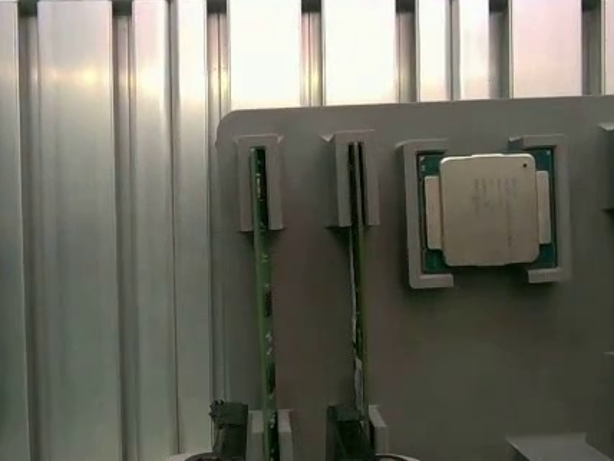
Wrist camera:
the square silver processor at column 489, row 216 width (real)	3.8cm
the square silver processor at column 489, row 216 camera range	21.8cm
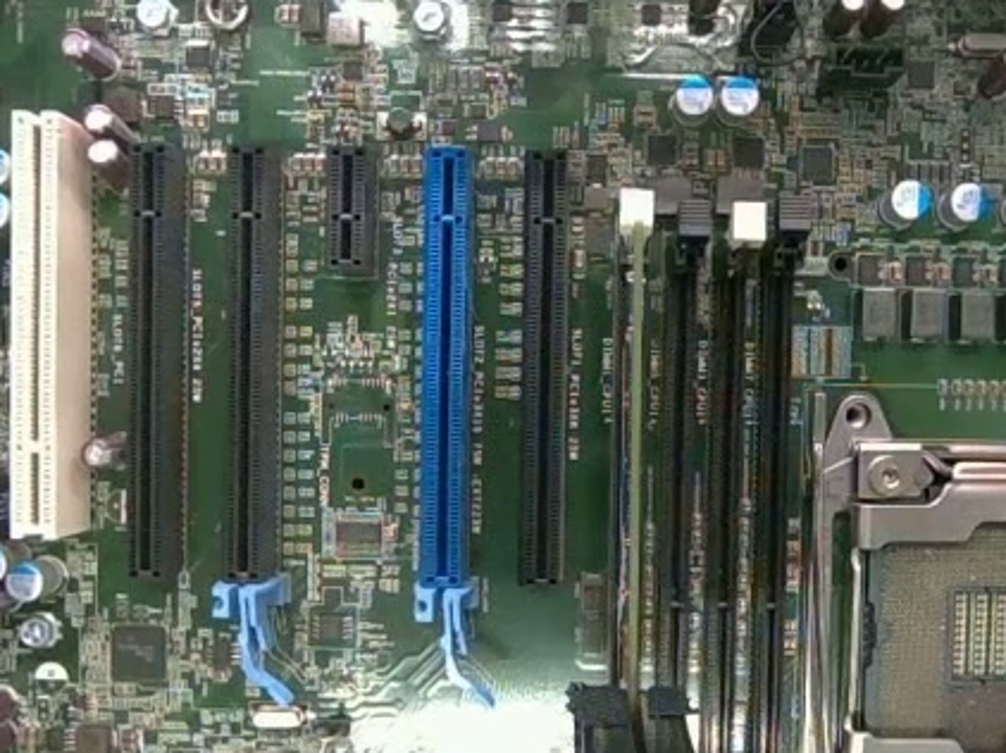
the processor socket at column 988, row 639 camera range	20.0cm
